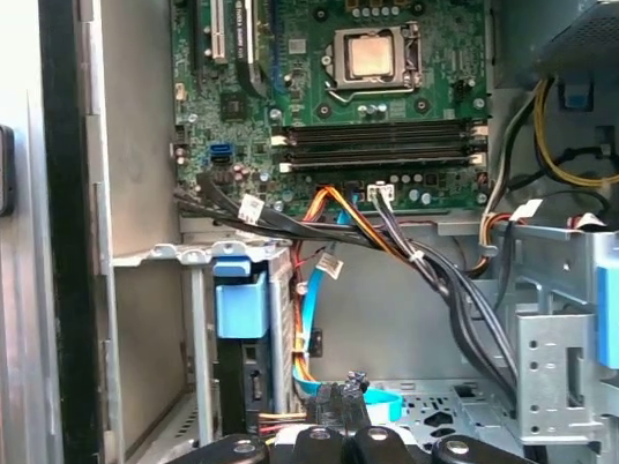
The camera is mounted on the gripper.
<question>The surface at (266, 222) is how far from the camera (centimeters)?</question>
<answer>29.7 centimeters</answer>
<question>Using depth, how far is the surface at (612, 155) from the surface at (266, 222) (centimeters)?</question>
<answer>27.1 centimeters</answer>
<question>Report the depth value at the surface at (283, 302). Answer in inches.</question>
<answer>9.8 inches</answer>
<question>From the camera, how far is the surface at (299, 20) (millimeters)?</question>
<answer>353 millimeters</answer>
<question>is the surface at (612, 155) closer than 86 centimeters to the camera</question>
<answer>yes</answer>
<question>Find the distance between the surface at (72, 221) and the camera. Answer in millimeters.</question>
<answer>211 millimeters</answer>
